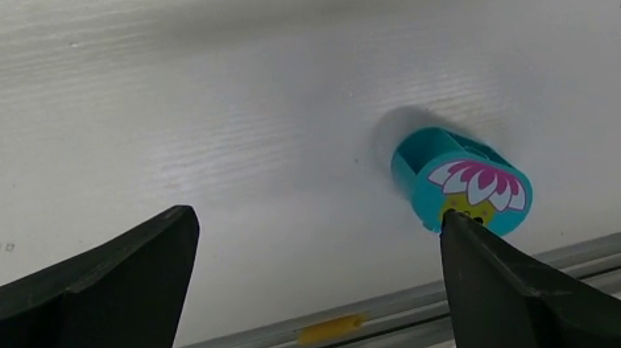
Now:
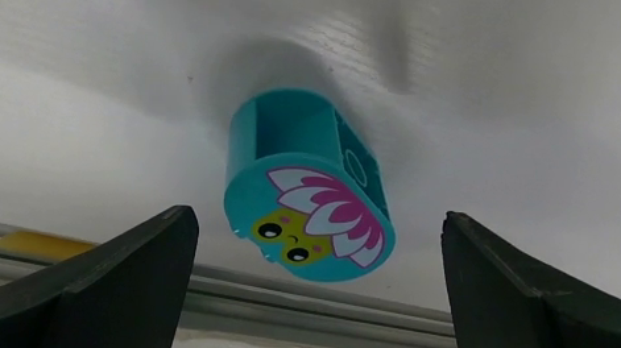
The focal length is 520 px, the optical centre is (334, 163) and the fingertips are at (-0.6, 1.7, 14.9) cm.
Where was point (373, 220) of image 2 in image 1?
[505, 174]
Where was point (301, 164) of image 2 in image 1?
[442, 162]
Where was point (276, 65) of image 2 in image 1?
[398, 124]
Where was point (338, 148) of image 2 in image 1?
[459, 146]
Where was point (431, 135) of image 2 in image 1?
[511, 109]
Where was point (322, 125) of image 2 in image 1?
[442, 140]
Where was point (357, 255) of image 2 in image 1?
[512, 203]
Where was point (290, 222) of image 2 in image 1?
[458, 202]
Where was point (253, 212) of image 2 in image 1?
[434, 209]
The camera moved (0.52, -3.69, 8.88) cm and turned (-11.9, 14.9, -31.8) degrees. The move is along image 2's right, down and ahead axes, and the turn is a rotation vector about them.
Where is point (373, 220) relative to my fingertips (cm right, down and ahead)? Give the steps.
Same point in image 1: (505, 174)
Lens distortion: small
Without the rotation = (505, 174) rotated by (11.9, -14.9, 31.8) degrees = (369, 121)
Shift in y = 121 - 220 = -99 px
Pixels from centre = 121 - 163 = -42 px
Depth = (focal length * move down - pixels from centre * move ahead) / shift = (520 * (-3.69) - (-42) * 8.88) / (-99) = (-1918.8 - (-372.96)) / (-99) = -1545.84 / (-99) = 15.6 cm
Right of the camera = (x - centre x) * depth / focal length = (373 - 334) * 15.6 / 520 = 1.2 cm
Down from the camera = (y - centre y) * depth / focal length = (220 - 163) * 15.6 / 520 = 1.7 cm
From the fingertips = (right, down, depth) - fingertips = (1.2, 1.7, 15.6) - (-0.6, 1.7, 14.9) = (1.8, 0.0, 0.7) cm
Would the fingertips close on that exact spot? yes
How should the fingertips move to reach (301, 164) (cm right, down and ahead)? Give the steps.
Same point in image 1: (442, 162)
Lens distortion: small
Without the rotation = (442, 162) rotated by (11.9, -14.9, 31.8) degrees = (326, 79)
Shift in y = 79 - 164 = -85 px
Pixels from centre = 79 - 163 = -84 px
Depth = (focal length * move down - pixels from centre * move ahead) / shift = (520 * (-3.69) - (-84) * 8.88) / (-85) = (-1918.8 - (-745.92)) / (-85) = -1172.88 / (-85) = 13.8 cm
Right of the camera = (x - centre x) * depth / focal length = (301 - 334) * 13.8 / 520 = -0.9 cm
Down from the camera = (y - centre y) * depth / focal length = (164 - 163) * 13.8 / 520 = 0.0 cm
From the fingertips = (right, down, depth) - fingertips = (-0.9, 0.0, 13.8) - (-0.6, 1.7, 14.9) = (-0.3, -1.7, -1.1) cm
Would the fingertips close on that exact spot? no
